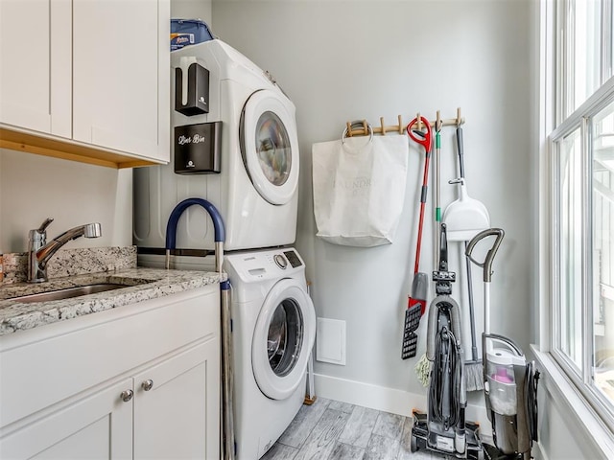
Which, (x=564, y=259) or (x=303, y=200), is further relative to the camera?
(x=303, y=200)

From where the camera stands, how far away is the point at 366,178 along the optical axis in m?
1.97

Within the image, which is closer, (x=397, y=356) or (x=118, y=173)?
(x=118, y=173)

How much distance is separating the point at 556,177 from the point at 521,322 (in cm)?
81

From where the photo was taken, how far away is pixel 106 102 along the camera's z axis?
47.8 inches

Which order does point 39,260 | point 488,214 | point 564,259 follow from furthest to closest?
point 488,214 → point 564,259 → point 39,260

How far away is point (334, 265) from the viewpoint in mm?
2213

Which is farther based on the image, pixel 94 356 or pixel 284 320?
pixel 284 320

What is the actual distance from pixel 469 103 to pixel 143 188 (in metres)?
1.90

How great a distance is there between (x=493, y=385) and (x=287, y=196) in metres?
1.35

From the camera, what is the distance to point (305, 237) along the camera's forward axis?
2297mm

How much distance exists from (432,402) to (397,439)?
0.33m

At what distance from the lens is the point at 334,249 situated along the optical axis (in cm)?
221

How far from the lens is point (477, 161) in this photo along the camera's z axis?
189 cm

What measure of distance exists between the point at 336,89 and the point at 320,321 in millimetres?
1590

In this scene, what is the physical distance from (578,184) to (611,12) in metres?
0.60

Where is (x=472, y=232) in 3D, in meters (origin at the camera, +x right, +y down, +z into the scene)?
(0.91, 0.01, 1.79)

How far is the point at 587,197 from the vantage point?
1.20 metres

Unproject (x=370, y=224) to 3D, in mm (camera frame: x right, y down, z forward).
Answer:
(377, -31, 1930)

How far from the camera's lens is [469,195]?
1.90 m

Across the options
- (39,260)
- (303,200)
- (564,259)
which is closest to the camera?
(39,260)

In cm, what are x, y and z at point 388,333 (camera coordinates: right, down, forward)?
(51, 66, 208)

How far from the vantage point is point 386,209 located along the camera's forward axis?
192cm
